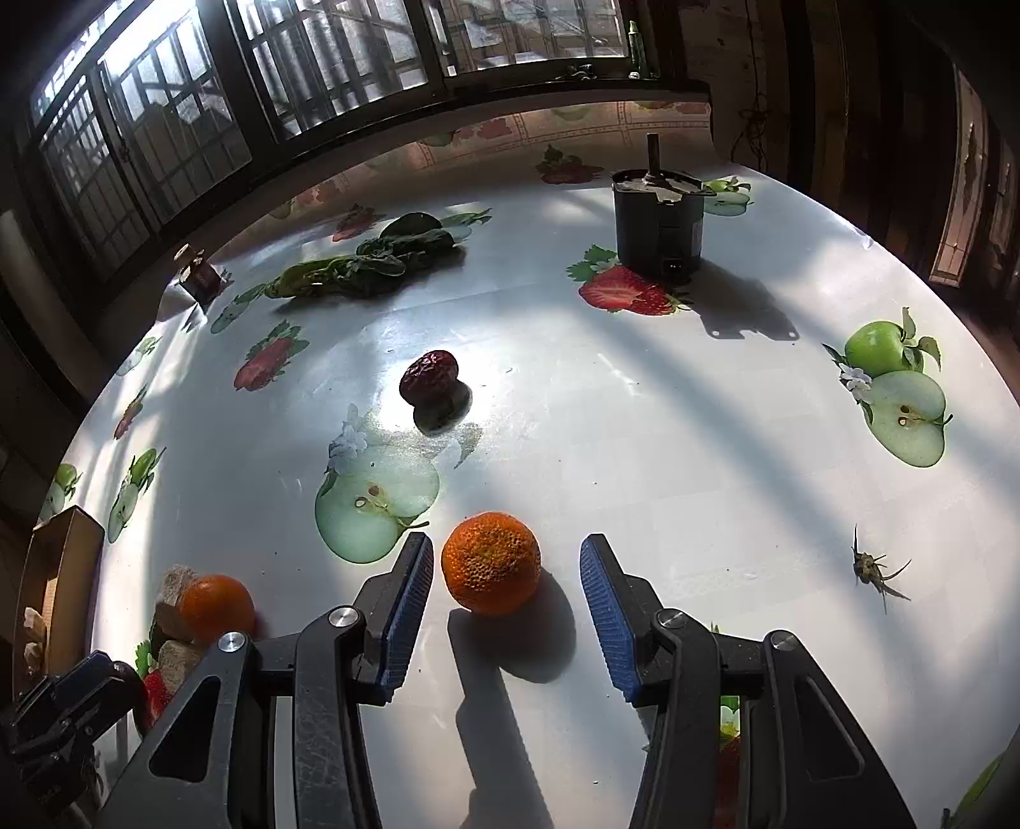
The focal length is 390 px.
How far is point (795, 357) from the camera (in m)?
0.157
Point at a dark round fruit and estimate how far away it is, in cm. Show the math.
Position in the image: (430, 378)
Edges: (402, 397), (456, 361)
Span in the image = √((456 − 402)² + (397 − 361)²) = 65 px
Actual span ≈ 3.0 cm
Depth = focal length × actual span / span in the image = 390 × 3.0 / 65 = 18.0 cm
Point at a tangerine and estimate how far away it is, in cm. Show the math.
Position in the image: (490, 557)
Edges: (445, 579), (538, 549)
Span in the image = √((538 − 445)² + (579 − 549)²) = 98 px
Actual span ≈ 2.9 cm
Depth = focal length × actual span / span in the image = 390 × 2.9 / 98 = 11.5 cm
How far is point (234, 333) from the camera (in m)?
0.314
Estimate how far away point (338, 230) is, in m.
0.423
